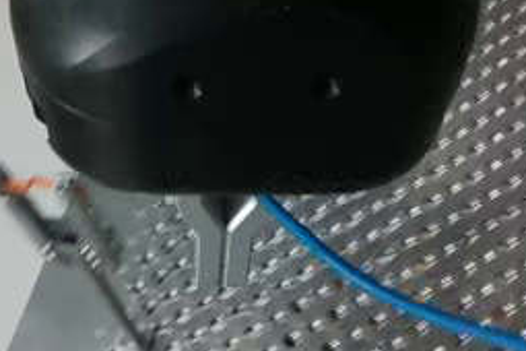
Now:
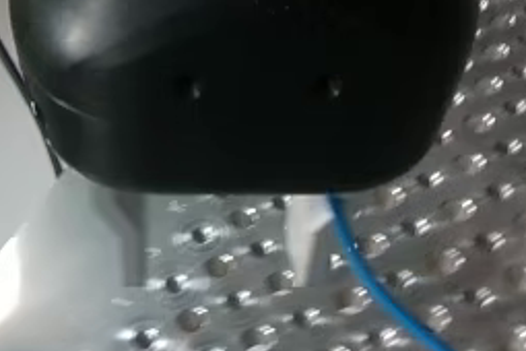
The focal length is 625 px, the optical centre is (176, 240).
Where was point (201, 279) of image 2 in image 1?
out of view
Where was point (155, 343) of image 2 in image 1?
out of view
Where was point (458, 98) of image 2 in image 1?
out of view
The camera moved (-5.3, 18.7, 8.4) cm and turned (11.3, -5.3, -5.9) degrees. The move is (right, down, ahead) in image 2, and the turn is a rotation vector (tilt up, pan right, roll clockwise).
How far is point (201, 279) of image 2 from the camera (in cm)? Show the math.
Same point in image 1: out of view, so can't triangulate
Depth ≈ 18.8 cm
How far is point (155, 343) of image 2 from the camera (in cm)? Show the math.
Same point in image 1: out of view, so can't triangulate
Depth ≈ 17.6 cm
